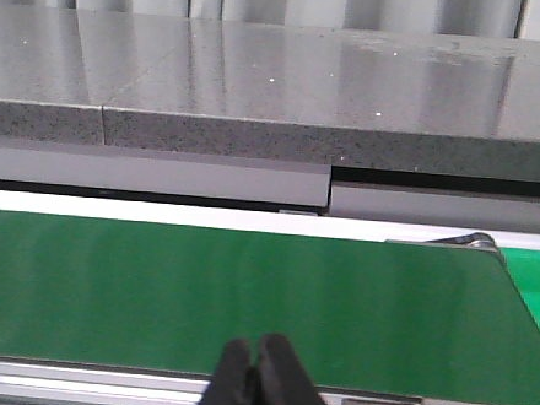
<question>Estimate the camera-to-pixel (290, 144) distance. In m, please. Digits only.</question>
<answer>0.57</answer>
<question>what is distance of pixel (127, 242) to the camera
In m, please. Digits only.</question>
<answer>0.39</answer>
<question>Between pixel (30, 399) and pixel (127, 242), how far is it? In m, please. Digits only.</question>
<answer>0.12</answer>
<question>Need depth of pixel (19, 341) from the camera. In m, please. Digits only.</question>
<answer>0.29</answer>
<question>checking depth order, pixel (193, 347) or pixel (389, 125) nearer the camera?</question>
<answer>pixel (193, 347)</answer>
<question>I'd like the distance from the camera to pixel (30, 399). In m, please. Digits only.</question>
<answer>0.29</answer>
